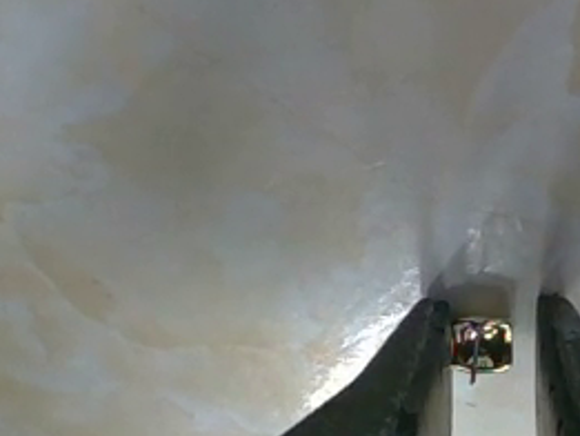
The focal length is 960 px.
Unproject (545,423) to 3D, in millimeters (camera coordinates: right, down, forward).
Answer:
(34, 28, 126)

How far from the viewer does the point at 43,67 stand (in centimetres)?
13.3

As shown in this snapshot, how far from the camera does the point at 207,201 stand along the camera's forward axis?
143mm

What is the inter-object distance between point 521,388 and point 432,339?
4.3 centimetres

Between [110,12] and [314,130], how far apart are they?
0.03 meters

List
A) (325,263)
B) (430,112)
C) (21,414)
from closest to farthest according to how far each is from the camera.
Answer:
(430,112)
(325,263)
(21,414)

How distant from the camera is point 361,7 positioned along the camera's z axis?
4.62 inches

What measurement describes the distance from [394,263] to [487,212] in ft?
0.06

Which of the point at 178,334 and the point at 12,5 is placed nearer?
the point at 12,5

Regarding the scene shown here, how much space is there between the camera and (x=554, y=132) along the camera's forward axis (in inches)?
4.86

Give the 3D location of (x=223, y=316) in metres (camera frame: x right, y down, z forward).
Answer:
(-0.010, 0.016, 0.160)

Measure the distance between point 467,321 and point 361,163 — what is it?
0.110 ft

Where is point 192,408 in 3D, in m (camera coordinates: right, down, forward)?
(-0.016, 0.033, 0.177)

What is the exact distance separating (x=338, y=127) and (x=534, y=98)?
0.087ft

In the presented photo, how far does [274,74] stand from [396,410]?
4.9cm

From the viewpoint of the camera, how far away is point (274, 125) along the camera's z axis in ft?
0.43

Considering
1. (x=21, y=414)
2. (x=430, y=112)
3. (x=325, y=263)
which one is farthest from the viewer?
(x=21, y=414)

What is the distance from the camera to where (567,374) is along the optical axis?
105mm

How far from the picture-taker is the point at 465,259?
0.14 metres

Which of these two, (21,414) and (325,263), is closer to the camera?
(325,263)

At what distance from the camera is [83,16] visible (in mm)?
127

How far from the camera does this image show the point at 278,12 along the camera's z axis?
0.12 meters

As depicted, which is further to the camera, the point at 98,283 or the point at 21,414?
the point at 21,414
